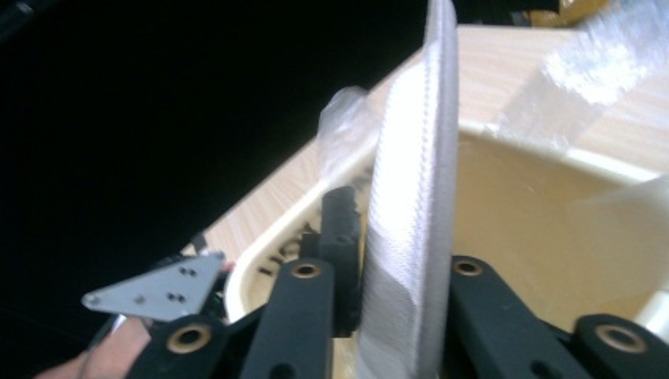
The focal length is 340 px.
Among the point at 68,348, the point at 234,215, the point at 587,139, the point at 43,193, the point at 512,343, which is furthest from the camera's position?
the point at 68,348

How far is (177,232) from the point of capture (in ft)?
4.14

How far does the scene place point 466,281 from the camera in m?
0.07

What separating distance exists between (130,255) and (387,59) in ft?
3.94

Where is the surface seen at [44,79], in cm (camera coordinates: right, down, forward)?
(-79.0, -29.9, 93.0)

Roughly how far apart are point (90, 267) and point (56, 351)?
1.165 ft

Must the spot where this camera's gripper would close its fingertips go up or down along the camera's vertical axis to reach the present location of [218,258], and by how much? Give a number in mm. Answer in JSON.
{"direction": "down", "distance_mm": 48}

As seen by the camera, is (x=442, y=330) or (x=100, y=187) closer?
(x=442, y=330)

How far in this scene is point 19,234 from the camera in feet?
3.46

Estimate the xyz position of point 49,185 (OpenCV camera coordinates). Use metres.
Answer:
(-0.865, -0.011, 1.035)

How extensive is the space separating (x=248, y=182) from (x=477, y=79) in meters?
1.00

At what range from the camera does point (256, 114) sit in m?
1.20

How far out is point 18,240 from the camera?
1062 mm

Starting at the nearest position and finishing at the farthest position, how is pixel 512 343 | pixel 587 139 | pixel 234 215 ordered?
pixel 512 343 < pixel 587 139 < pixel 234 215

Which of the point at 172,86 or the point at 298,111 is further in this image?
the point at 298,111

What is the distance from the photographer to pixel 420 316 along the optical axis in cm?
6.3

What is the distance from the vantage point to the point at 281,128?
1260 mm

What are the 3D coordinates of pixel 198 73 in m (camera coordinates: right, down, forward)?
(-0.427, -0.364, 1.075)

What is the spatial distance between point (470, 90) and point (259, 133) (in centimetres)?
92.0

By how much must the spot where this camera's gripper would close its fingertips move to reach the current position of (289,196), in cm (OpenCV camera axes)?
(-7.1, 0.4, 37.3)

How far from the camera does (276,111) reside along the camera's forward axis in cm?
122.8

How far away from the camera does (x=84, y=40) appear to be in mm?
930

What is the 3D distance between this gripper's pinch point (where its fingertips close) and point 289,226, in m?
0.10

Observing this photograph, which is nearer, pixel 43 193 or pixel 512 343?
pixel 512 343

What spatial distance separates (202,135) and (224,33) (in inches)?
13.01

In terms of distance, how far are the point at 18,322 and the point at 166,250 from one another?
50.8 cm

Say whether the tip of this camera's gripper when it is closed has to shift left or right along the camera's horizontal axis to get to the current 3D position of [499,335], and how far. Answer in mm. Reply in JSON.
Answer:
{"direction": "right", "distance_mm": 17}
